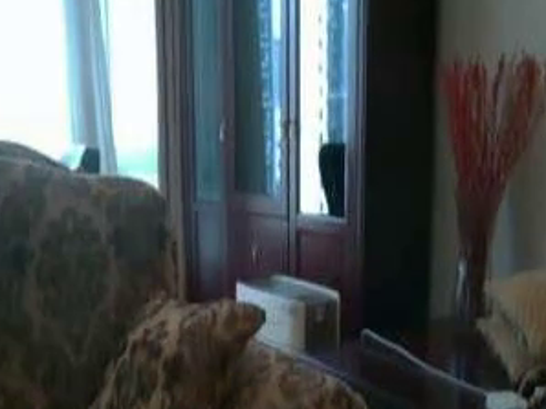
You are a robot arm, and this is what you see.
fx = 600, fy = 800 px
Could you figure out which of the spot at column 185, row 59 and the spot at column 396, row 110 is farther away?
A. the spot at column 396, row 110
B. the spot at column 185, row 59
B
Can you tell how far the spot at column 4, row 68 is from the camera?
A. 3.31 metres
B. 7.17 metres
A
Work out how far the spot at column 411, row 182 is from the camera's viewpoint.
A. 2.52 metres
B. 8.55 metres
C. 4.64 metres
A
How far off is the spot at column 380, row 375 from whoever took this picture?
A. 1.80 metres
B. 1.27 metres
A
